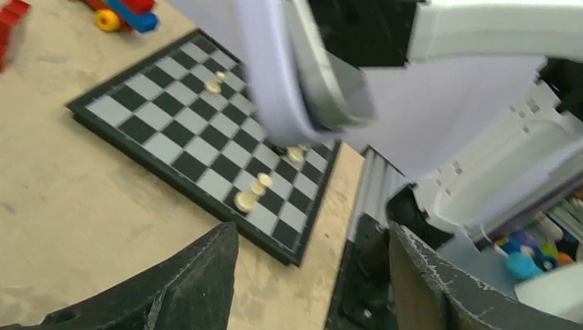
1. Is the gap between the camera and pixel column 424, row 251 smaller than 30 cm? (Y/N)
Y
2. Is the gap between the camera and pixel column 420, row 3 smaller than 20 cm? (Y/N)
N
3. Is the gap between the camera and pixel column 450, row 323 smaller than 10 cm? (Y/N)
Y
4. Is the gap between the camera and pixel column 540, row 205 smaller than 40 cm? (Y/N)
N
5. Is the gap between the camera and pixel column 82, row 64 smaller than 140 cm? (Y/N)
Y
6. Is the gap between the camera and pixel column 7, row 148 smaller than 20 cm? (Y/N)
N
